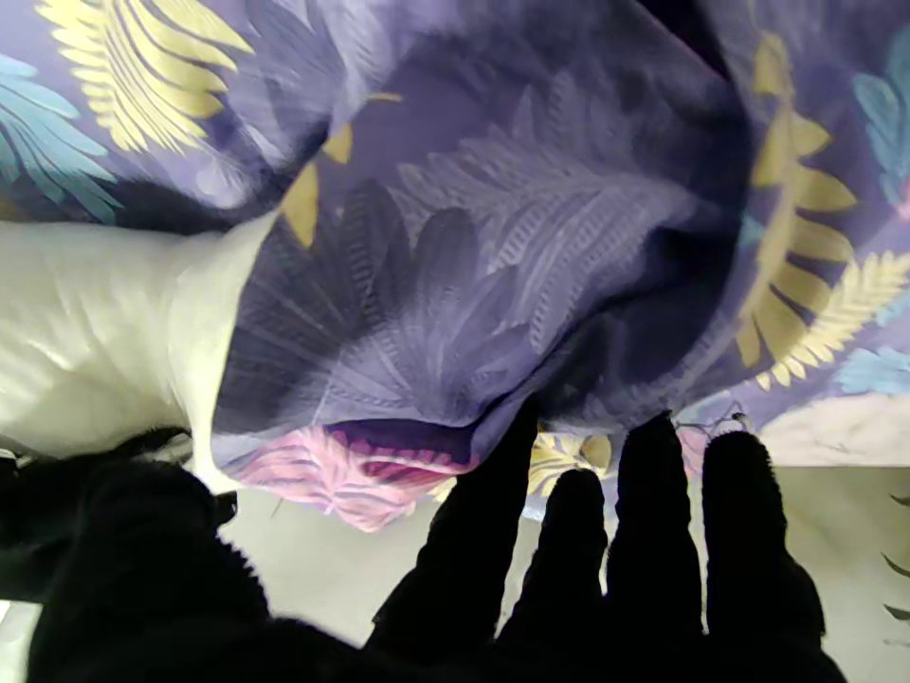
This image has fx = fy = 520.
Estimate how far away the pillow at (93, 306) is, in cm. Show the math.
True size ≈ 9.4 cm
Edge pixels: (81, 453), (100, 226)
Size in the image = sqrt((100 - 81)^2 + (453 - 226)^2) = 228 px
Depth = focal length * true size / size in the image = 520 * 9.4 / 228 = 21.4 cm
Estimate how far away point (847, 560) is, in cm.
63.3
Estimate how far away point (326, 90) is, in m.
0.165
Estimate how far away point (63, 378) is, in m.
0.201
